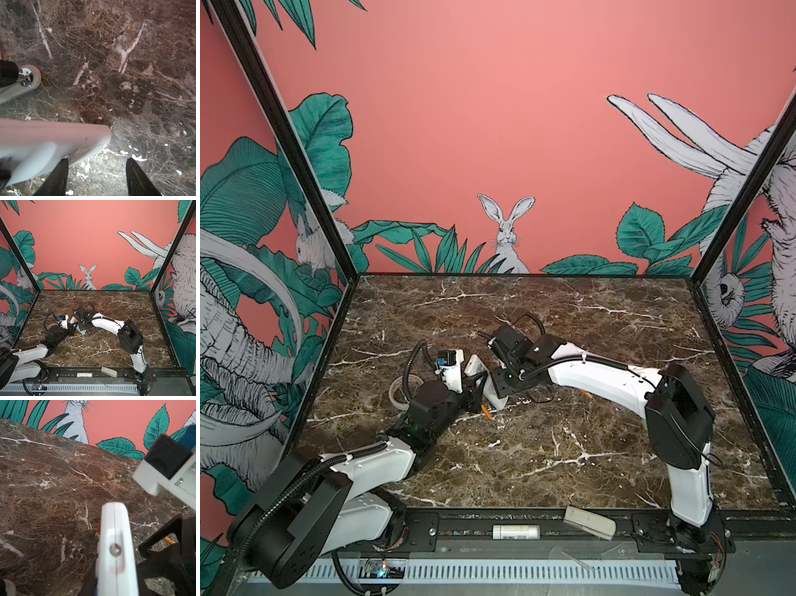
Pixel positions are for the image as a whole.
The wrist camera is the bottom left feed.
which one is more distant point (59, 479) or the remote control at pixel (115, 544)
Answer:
point (59, 479)
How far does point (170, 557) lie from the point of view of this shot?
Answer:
0.071 m
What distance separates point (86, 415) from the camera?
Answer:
0.436 m
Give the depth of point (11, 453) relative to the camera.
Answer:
0.288 m
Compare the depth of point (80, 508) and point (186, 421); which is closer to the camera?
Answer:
point (80, 508)
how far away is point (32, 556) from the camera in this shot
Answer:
0.183 m
